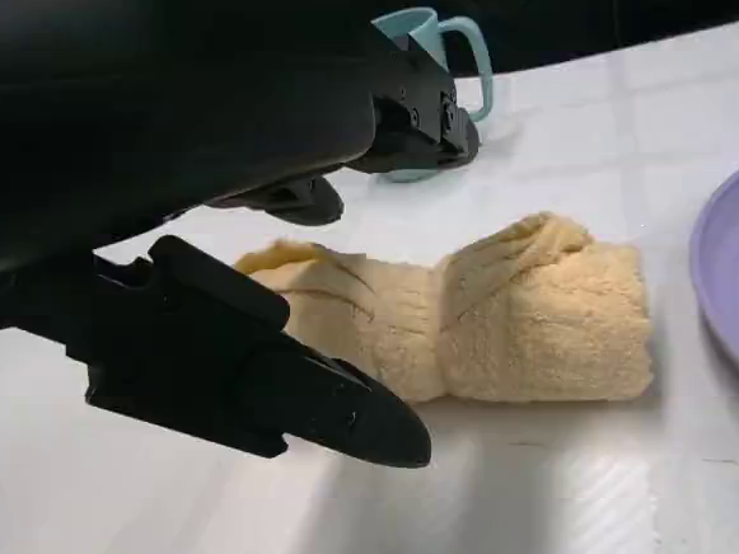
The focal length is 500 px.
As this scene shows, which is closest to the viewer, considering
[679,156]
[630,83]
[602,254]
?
[602,254]

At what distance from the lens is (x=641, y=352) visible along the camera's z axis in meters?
0.159

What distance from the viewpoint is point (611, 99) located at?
0.350 m

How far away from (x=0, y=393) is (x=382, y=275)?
0.327m

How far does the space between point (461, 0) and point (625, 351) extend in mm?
624

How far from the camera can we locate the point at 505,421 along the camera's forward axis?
193 millimetres

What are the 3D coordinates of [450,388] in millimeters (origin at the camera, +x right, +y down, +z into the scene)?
(31, 42, 188)

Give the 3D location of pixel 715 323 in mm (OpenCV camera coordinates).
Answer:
(117, 16, 164)

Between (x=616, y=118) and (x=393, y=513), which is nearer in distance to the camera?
(x=393, y=513)

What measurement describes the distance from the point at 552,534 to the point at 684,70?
33.7 cm

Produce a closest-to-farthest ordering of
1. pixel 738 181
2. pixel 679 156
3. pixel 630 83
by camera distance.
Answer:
pixel 738 181
pixel 679 156
pixel 630 83

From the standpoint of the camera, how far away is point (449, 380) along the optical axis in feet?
0.603

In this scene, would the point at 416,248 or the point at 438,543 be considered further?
the point at 416,248

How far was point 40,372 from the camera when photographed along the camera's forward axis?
0.362m

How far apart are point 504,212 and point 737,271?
128 mm

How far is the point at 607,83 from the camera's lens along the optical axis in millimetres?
372

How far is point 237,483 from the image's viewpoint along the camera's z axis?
0.220 metres

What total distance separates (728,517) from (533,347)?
7.2cm

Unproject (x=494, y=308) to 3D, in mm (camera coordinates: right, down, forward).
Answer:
(43, 11, 171)

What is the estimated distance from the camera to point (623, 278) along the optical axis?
16.1 centimetres

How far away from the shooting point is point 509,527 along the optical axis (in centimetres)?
16.3

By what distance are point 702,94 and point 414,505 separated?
30.9 cm

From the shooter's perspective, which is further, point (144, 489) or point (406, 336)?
point (144, 489)
